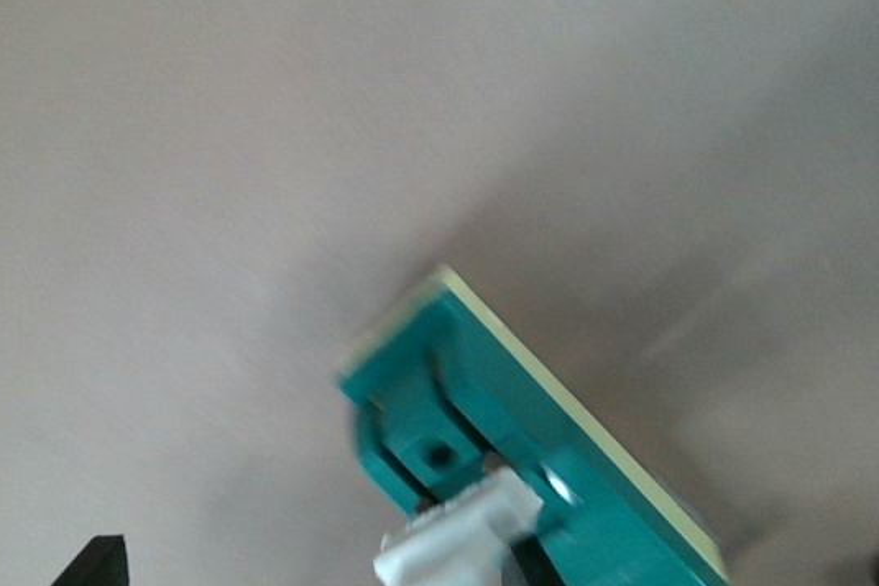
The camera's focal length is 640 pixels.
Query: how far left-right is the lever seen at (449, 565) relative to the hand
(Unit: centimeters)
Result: right 3.2
